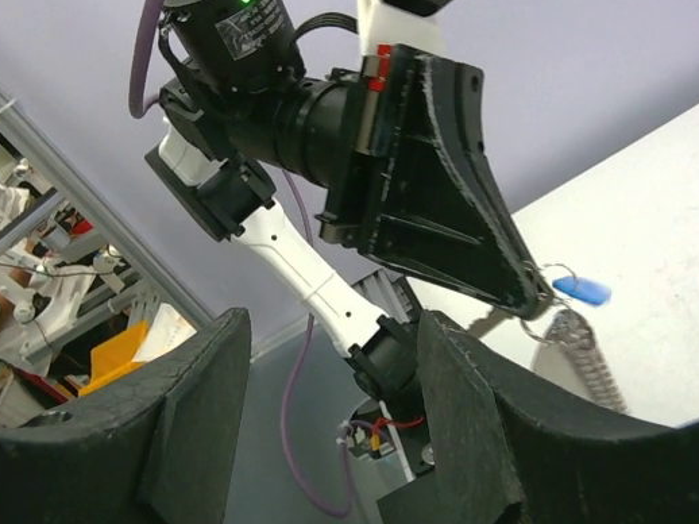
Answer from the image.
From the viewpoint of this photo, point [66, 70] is six hundred forty-nine millimetres away.
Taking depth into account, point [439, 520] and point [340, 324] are two hundred thirty-three millimetres apart.
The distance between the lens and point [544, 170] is nine hundred five millimetres.
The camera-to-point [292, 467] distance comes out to seven hundred eleven millimetres.
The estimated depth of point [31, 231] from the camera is eight hundred ninety-seven millimetres.
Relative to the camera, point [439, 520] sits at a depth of five hundred sixty-nine millimetres.
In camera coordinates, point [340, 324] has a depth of six hundred millimetres.
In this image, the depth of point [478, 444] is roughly eighty-six millimetres.
